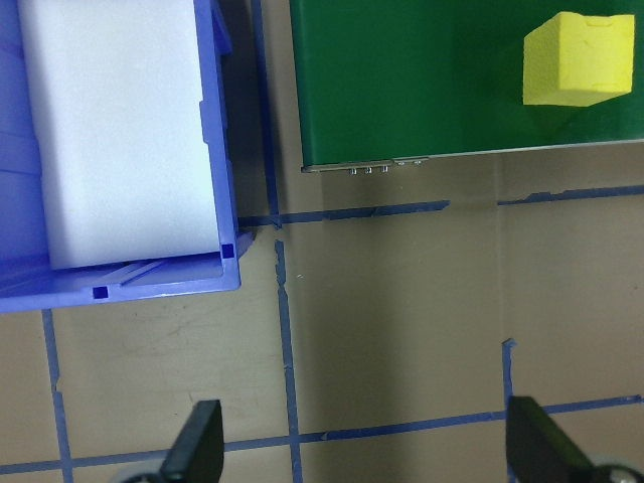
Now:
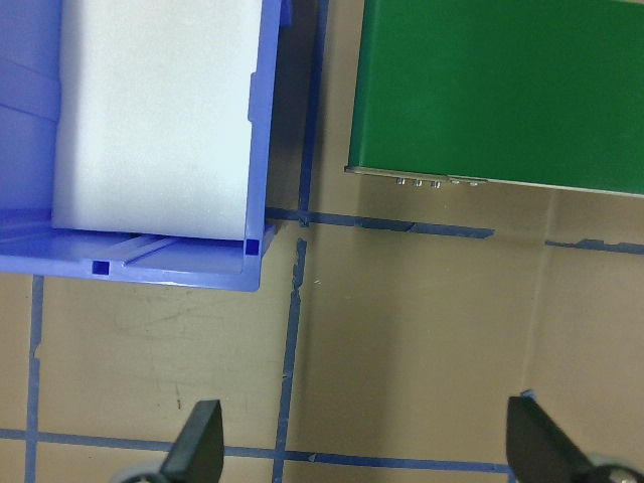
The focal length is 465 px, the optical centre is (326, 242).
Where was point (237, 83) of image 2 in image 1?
[193, 111]
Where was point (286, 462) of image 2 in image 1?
[301, 445]
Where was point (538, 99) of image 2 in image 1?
[458, 77]
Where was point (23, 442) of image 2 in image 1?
[59, 471]
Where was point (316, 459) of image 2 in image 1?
[328, 437]
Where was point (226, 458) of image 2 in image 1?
[247, 451]
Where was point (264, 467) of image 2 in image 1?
[282, 453]
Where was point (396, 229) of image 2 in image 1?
[361, 216]
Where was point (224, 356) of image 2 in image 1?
[228, 359]
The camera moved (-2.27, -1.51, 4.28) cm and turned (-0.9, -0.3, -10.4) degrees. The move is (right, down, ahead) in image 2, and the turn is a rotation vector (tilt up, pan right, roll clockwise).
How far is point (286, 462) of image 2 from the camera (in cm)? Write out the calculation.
In image 1: (301, 445)
Lens distortion: small
Corrected for the turn = (301, 445) rotated by (0.9, 0.3, 10.4) degrees = (268, 429)
Shift in y = 429 - 462 = -33 px
Pixels from centre = 429 - 242 = 187 px
Depth = (focal length * move down - pixels from centre * move ahead) / shift = (465 * (-1.51) - 187 * 4.28) / (-33) = (-702.15 - 800.36) / (-33) = -1502.51 / (-33) = 45.5 cm
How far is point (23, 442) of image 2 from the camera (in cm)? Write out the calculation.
In image 1: (59, 471)
Lens distortion: small
Corrected for the turn = (59, 471) rotated by (0.9, 0.3, 10.4) degrees = (28, 410)
Shift in y = 410 - 442 = -32 px
Pixels from centre = 410 - 242 = 168 px
Depth = (focal length * move down - pixels from centre * move ahead) / shift = (465 * (-1.51) - 168 * 4.28) / (-32) = (-702.15 - 719.04) / (-32) = -1421.19 / (-32) = 44.4 cm
